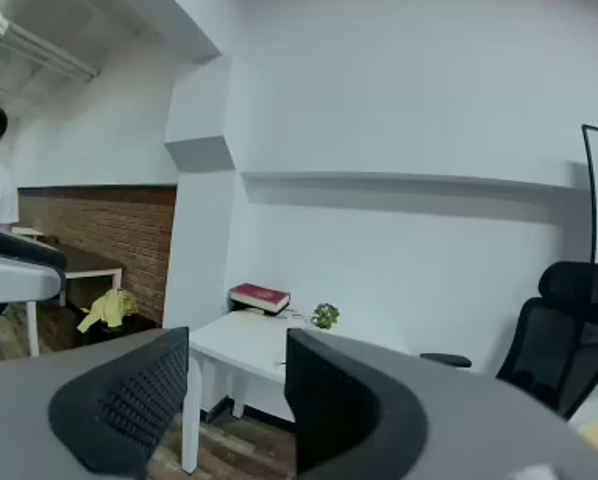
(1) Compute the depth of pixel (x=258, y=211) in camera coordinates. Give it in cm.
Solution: Roughly 127.5 cm from the viewpoint.
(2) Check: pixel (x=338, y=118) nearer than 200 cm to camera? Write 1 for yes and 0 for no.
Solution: 1
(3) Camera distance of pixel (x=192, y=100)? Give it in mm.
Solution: 1022 mm from the camera.
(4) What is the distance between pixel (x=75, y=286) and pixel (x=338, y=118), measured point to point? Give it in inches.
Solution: Close to 108.2 in.
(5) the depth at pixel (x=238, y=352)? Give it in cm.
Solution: Approximately 72.2 cm.
